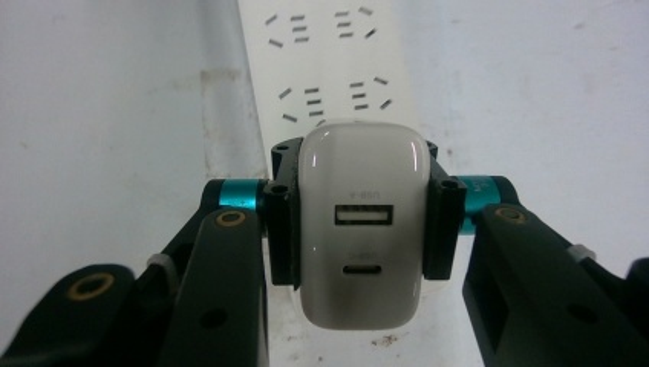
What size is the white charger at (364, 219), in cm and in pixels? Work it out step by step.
True span ≈ 6.1 cm
Edge pixels: (364, 123), (364, 329)
Apparent span = 329 − 123 = 206 px
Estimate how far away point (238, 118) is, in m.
0.197
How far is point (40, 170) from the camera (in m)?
0.179
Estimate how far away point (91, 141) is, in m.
0.184
